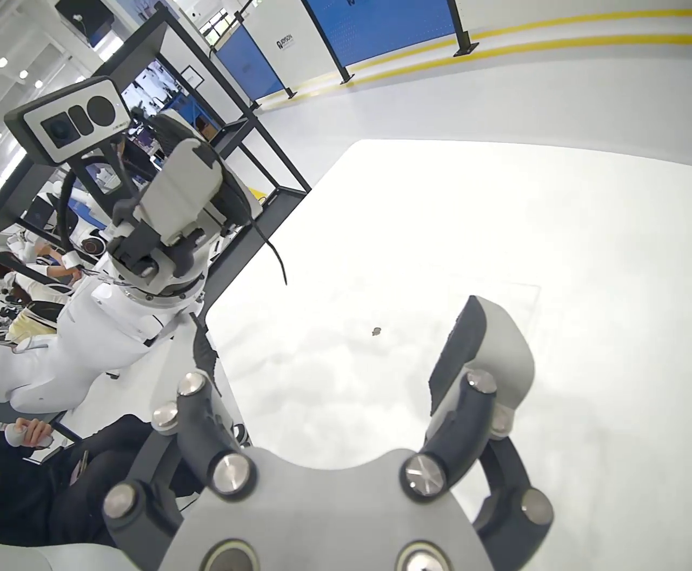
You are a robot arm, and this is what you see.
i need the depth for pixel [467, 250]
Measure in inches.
13.3 inches
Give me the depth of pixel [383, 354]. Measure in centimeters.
33.1 centimeters
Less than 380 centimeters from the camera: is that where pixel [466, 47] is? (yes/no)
yes
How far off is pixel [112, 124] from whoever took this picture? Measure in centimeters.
17.0 centimeters
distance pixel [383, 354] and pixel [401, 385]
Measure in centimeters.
4.4 centimeters
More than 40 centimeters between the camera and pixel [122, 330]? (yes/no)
no
